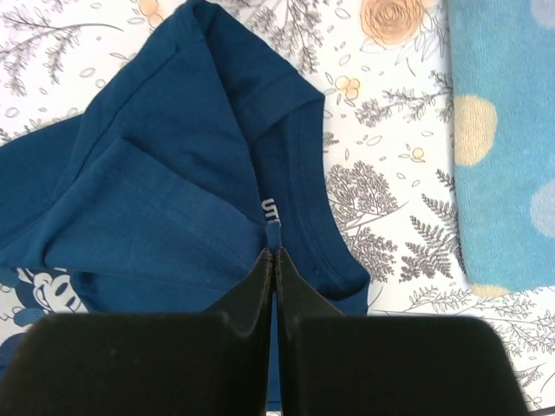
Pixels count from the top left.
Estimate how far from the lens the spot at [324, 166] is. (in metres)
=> The depth is 0.244 metres.
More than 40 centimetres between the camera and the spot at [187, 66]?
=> nope
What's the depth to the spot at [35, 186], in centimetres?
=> Approximately 25.0 centimetres.
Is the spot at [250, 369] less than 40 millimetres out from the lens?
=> nope
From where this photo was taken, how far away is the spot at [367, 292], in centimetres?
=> About 25.7 centimetres from the camera.
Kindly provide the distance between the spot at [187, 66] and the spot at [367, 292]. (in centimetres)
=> Close to 20.2 centimetres.
